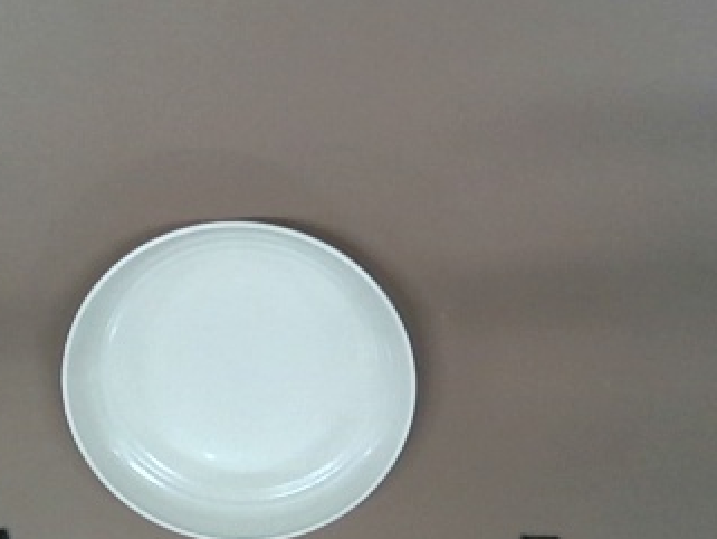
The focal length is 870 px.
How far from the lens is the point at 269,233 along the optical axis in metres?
0.467

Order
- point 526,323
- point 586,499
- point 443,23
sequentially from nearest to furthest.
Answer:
point 443,23 < point 526,323 < point 586,499

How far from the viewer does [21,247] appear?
47.9 centimetres

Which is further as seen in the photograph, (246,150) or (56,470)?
(56,470)

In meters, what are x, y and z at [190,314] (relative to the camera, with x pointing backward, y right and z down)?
(-0.491, -0.095, 0.025)

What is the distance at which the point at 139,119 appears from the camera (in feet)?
1.507

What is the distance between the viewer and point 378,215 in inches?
18.95

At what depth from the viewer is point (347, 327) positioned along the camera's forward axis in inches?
19.54

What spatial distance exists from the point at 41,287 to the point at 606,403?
337mm

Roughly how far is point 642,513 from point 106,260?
14.20 inches

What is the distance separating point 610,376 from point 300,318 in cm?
18.7

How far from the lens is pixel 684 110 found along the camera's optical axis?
0.471 meters

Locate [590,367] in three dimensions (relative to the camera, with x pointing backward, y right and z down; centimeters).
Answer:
(-51.5, 13.6, 5.7)

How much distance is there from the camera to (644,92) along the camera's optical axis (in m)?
0.467

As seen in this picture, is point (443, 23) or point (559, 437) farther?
point (559, 437)

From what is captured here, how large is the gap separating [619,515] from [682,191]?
20.7 cm

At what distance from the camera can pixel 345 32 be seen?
45.0 cm

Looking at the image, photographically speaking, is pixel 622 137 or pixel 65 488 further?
pixel 65 488

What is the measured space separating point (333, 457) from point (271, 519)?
0.054 m

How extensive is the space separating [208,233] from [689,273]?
0.273m

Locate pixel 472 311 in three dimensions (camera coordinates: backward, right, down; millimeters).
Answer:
(-501, 65, 24)

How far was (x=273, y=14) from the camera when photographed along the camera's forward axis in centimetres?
44.5

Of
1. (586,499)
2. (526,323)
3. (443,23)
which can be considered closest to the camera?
(443,23)
